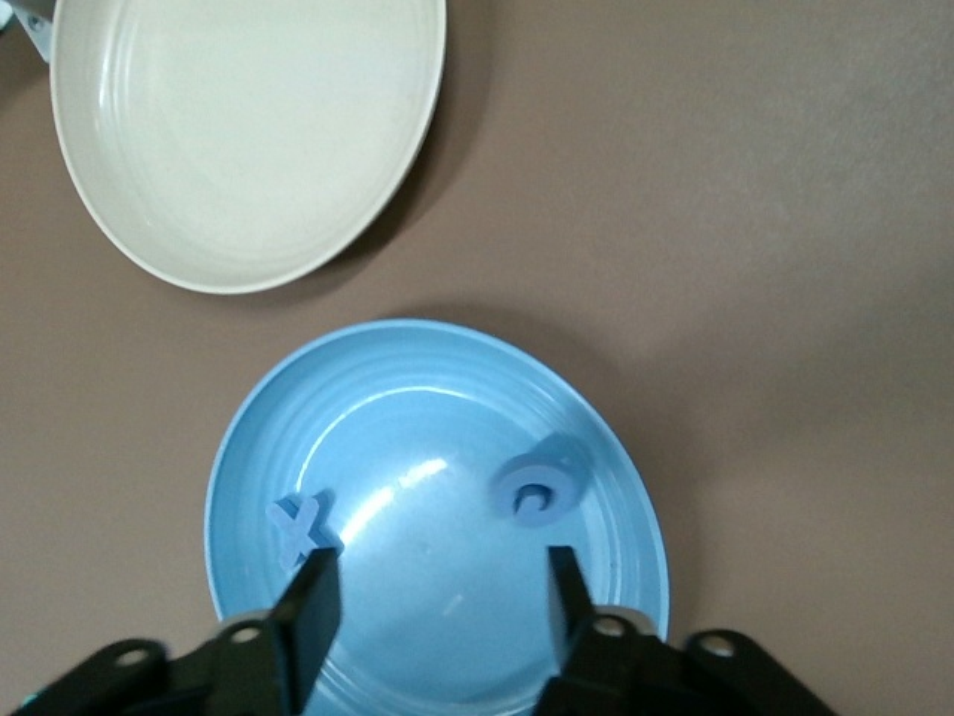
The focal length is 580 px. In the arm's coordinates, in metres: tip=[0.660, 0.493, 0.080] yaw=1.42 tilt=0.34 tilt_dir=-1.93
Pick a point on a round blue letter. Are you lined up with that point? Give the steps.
Round blue letter: pixel (537, 490)
Going straight down, the gripper lands at: (510, 500)
Offset right in the image ≈ 0.010 m
Offset up in the image ≈ 0.006 m
Image right, in the arm's axes = (cos(yaw), sin(yaw)) = (cos(1.42), sin(1.42)) = (0.150, 0.989)
Image up, in the arm's axes = (-sin(yaw), cos(yaw)) = (-0.989, 0.150)
Move = offset right · image right + offset up · image up = 0.010 · (0.150, 0.989) + 0.006 · (-0.989, 0.150) = (-0.004, 0.011) m
New position = tip + move = (0.660, 0.493) + (-0.004, 0.011) = (0.656, 0.504) m
Length of the move = √((-0.004)² + 0.011²) = 0.012 m
Lined up (within 0.02 m)? 0.012 < 0.02, so yes
